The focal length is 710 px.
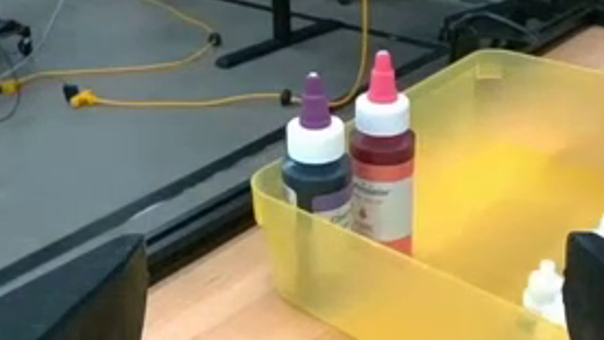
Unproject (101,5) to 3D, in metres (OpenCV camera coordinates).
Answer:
(-1.135, -0.930, 3.939)

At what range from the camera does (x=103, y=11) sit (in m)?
3.853

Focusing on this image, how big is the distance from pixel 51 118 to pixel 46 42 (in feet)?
2.983

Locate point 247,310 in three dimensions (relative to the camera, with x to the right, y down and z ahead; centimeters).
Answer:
(-2.9, 7.4, 37.4)

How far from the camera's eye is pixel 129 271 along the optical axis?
0.097 meters

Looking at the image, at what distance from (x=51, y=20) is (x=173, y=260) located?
11.939 ft

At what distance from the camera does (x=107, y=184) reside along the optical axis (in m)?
2.248

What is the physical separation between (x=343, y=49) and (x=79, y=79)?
118.9cm

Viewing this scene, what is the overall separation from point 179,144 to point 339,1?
5.619ft

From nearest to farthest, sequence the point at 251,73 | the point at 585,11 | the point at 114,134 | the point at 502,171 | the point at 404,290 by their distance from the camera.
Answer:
the point at 404,290, the point at 502,171, the point at 585,11, the point at 114,134, the point at 251,73

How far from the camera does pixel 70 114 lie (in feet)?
8.869

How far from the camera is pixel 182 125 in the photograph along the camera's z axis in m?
2.610

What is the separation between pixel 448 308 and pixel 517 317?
0.032m

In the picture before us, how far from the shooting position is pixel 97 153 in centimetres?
243.0

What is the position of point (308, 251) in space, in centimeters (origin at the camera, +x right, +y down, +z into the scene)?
(0.3, 4.0, 34.5)

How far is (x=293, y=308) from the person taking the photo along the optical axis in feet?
1.228

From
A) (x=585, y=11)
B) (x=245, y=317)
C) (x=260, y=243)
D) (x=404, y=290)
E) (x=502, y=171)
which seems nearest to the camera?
(x=404, y=290)

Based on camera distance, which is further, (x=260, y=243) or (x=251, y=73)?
(x=251, y=73)

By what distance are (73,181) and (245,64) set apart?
1114mm

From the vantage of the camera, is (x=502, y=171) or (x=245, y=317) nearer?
(x=245, y=317)

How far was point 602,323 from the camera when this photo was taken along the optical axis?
0.094m

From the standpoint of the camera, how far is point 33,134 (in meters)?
2.575
